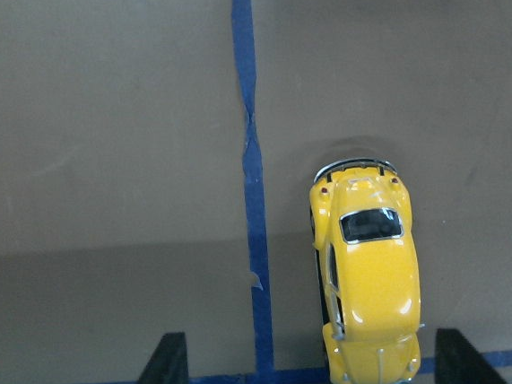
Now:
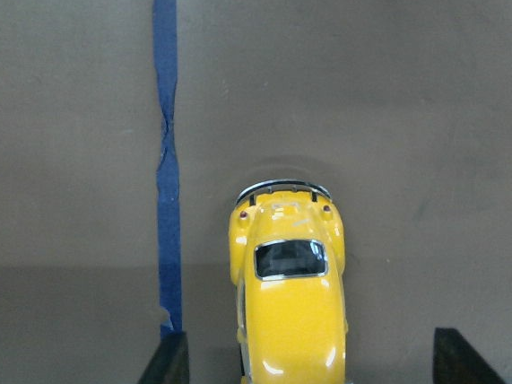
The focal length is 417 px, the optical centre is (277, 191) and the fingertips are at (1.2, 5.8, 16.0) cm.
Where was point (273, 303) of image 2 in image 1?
[359, 262]
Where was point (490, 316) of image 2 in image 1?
out of view
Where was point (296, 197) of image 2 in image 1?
[367, 173]
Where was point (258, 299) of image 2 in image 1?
[346, 259]
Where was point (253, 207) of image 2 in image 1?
[330, 183]
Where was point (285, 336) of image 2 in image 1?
[371, 289]
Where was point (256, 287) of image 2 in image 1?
[344, 250]
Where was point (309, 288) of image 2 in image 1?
[388, 248]
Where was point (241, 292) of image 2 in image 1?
[329, 255]
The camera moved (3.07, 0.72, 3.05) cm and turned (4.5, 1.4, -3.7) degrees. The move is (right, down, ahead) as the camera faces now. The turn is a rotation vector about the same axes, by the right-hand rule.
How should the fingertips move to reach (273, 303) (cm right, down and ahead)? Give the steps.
Match in image 1: (359, 262)
Lens distortion: small
Corrected for the turn = (359, 262) rotated by (-4.5, -1.4, 3.7) degrees = (344, 301)
Parallax in x = 344 - 273 = 71 px
Pixels from centre = 344 - 277 = 67 px
Depth = (focal length × move right - pixels from centre × move ahead) / parallax = (417 × 3.07 - 67 × 3.05) / 71 = (1280.19 - 204.35) / 71 = 1075.84 / 71 = 15.2 cm
Right of the camera = (x - centre x) × depth / focal length = (273 - 277) × 15.2 / 417 = -0.1 cm
Down from the camera = (y - centre y) × depth / focal length = (303 - 191) × 15.2 / 417 = 4.1 cm
From the fingertips = (right, down, depth) - fingertips = (-0.1, 4.1, 15.2) - (1.2, 5.8, 16.0) = (-1.3, -1.7, -0.8) cm
Between the fingers? maybe
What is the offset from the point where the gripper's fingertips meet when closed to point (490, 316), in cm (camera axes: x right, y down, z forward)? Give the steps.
Match in image 1: out of view, so can't triangulate
Estimated depth ≈ 19.8 cm
Right of the camera = (x - centre x) × depth / focal length = (490 - 277) × 19.8 / 417 = 10.1 cm
Down from the camera = (y - centre y) × depth / focal length = (316 - 191) × 19.8 / 417 = 5.9 cm
From the fingertips = (right, down, depth) - fingertips = (10.1, 5.9, 19.8) - (1.2, 5.8, 16.0) = (8.9, 0.1, 3.8) cm
Between the fingers? no
